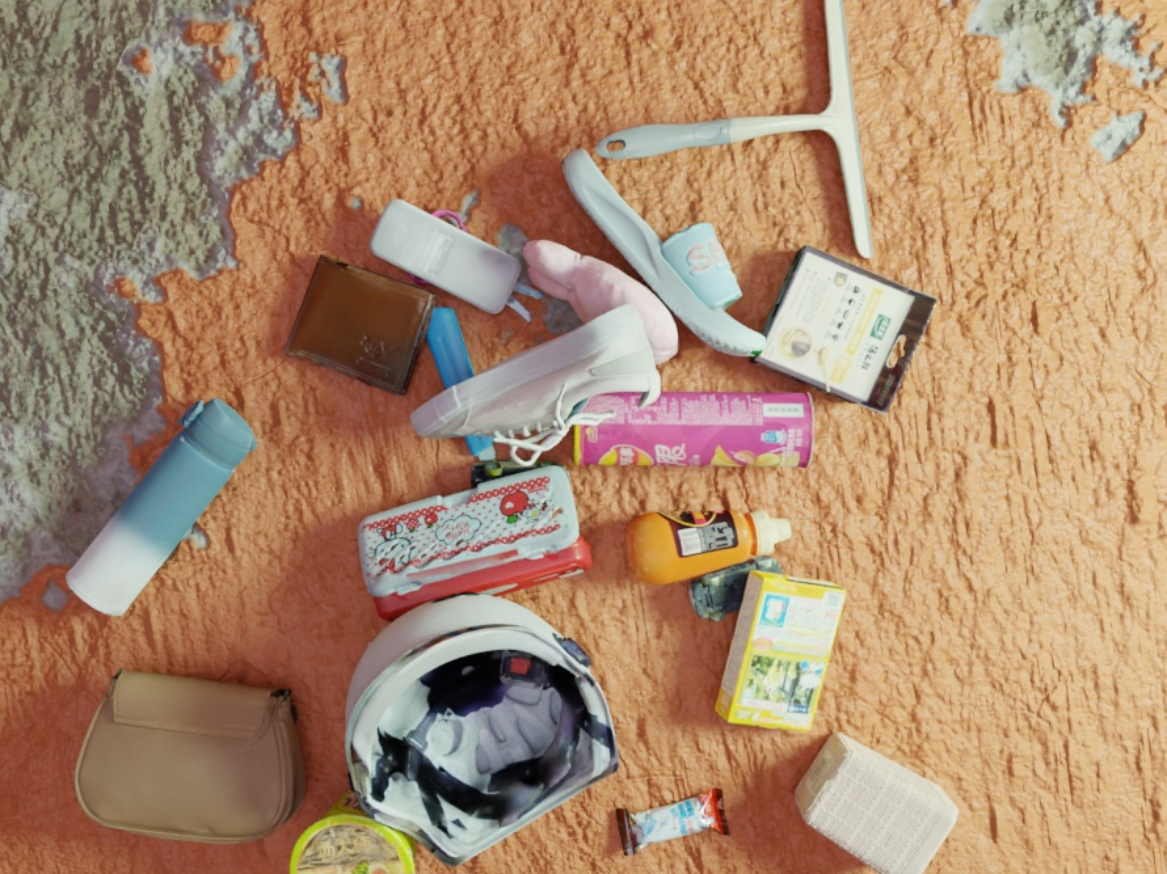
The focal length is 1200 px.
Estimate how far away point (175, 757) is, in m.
1.070
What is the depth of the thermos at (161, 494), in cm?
111.4
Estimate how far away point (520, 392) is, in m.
0.986
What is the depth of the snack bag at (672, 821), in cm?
113.7
